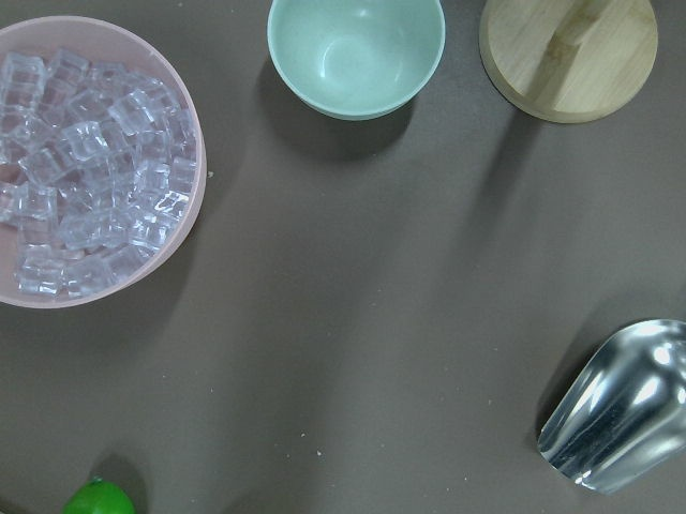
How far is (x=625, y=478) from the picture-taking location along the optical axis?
37.9cm

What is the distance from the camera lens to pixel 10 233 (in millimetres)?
377

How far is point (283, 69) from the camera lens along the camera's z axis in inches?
14.89

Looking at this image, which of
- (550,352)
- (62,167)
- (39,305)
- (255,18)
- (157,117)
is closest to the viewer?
(39,305)

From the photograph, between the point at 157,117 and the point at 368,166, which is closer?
the point at 157,117

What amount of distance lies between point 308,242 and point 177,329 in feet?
0.425

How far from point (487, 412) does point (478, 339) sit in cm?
5.8

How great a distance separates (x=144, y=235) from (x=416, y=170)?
8.73 inches

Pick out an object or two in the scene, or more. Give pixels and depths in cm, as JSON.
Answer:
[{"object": "metal scoop", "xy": [617, 412], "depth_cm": 38.0}]

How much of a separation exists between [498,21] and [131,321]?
400 mm

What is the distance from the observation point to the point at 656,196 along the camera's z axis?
415 millimetres

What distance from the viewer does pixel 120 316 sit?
1.348 feet

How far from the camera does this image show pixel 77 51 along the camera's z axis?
0.365m

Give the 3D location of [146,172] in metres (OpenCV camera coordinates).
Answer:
(-0.145, -0.061, 0.364)

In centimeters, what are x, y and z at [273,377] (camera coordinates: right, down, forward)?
(-5.8, 10.0, 40.5)

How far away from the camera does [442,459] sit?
39.6cm

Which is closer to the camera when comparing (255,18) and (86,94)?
(86,94)

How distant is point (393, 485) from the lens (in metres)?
0.395
